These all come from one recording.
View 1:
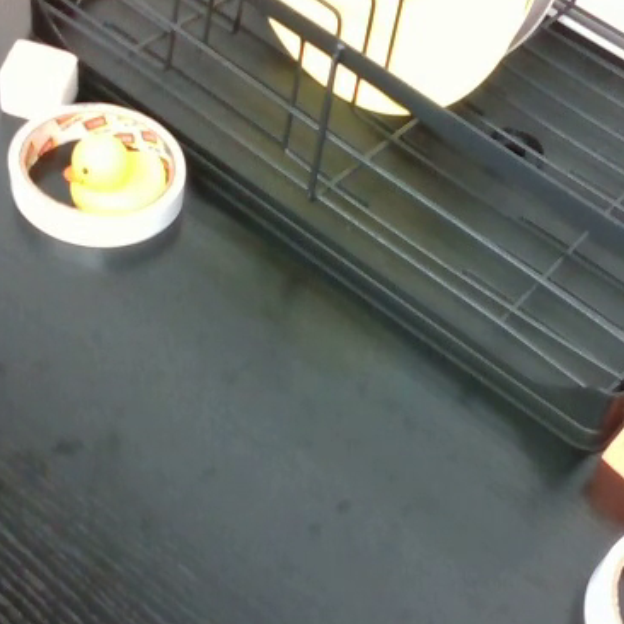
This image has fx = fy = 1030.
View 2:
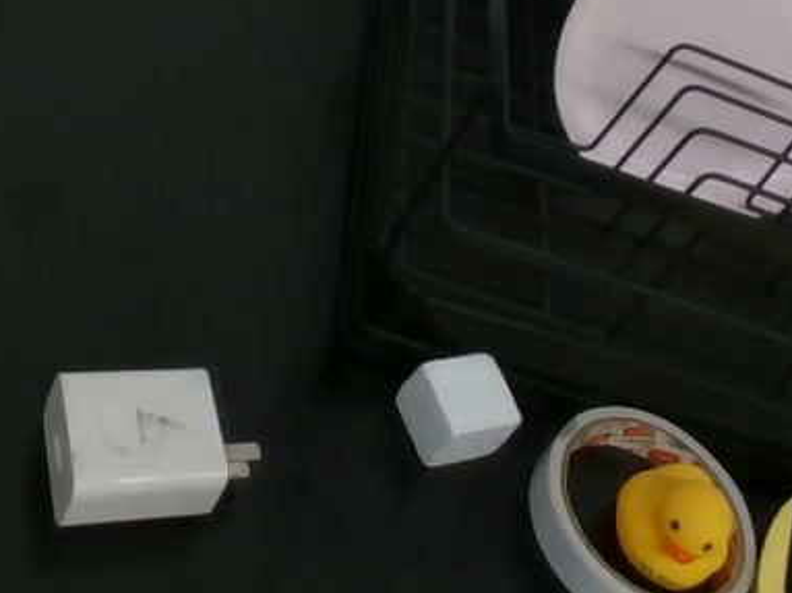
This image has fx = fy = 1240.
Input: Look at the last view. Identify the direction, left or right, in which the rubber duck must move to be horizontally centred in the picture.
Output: Left
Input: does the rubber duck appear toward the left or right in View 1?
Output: Left
